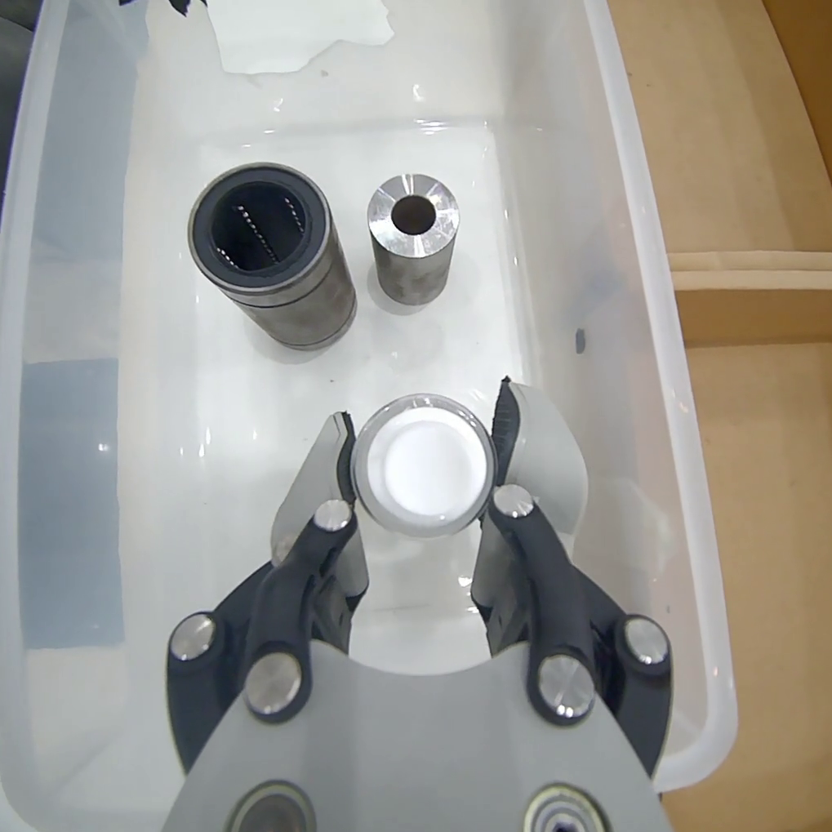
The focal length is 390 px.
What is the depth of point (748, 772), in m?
0.185
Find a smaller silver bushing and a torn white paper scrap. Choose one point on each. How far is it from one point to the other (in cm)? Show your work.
Smaller silver bushing: at (411, 240), depth ≈ 15.9 cm
Torn white paper scrap: at (299, 31), depth ≈ 16.4 cm
Gap across the image ≈ 11.3 cm
Depth gap = 16.4 − 15.9 = 0.5 cm
Total distance = √(gap across the image² + depth gap²) = √(11.3² + 0.5²) = 11.3 cm
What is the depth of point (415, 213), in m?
0.167
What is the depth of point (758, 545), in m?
0.199
